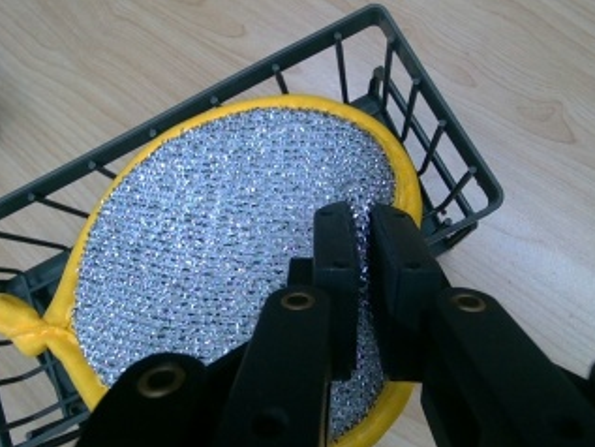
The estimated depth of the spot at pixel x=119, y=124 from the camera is 28cm.
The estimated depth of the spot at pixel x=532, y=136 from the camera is 23cm.
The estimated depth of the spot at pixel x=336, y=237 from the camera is 9cm.
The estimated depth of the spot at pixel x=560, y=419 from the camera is 5cm.
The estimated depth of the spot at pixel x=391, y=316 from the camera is 8cm.
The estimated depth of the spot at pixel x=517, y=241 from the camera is 22cm.
